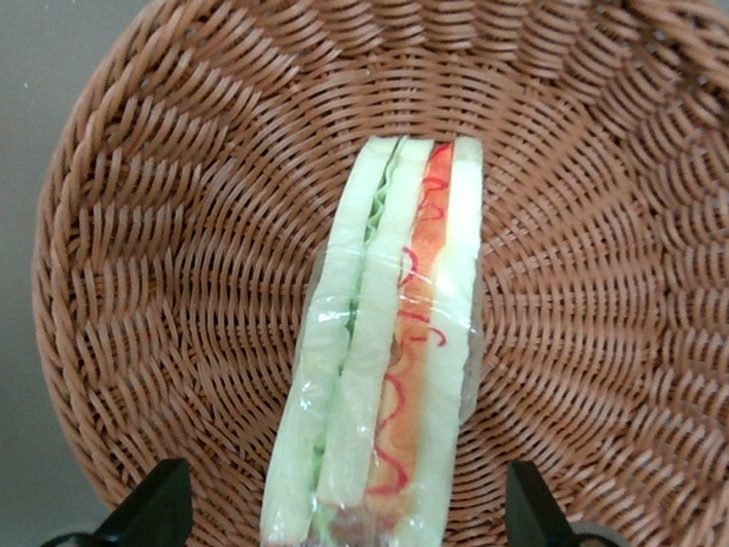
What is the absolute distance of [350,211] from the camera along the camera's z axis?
181 mm

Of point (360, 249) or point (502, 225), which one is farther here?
point (502, 225)

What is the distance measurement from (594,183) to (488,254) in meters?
0.052

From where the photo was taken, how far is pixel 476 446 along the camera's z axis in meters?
0.241

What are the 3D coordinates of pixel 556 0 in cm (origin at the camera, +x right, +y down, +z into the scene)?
(6.7, -9.4, 18.6)

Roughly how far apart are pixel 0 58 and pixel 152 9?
113 millimetres

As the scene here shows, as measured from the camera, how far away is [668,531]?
200 millimetres

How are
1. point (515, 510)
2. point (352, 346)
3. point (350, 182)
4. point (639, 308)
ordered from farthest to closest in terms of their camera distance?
point (639, 308)
point (350, 182)
point (352, 346)
point (515, 510)

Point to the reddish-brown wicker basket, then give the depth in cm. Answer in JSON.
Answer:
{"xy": [638, 237], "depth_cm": 22.2}

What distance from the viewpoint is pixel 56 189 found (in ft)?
0.670

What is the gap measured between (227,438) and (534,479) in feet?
0.546

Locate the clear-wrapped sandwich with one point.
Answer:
(378, 375)

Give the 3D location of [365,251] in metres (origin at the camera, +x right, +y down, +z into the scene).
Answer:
(0.001, -0.007, 0.169)

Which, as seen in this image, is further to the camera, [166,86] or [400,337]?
[166,86]

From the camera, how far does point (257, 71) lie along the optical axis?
22.1cm

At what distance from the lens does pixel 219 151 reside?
238 mm

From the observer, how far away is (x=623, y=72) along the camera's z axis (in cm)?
19.7

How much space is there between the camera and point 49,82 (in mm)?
255

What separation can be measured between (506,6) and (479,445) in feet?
0.598
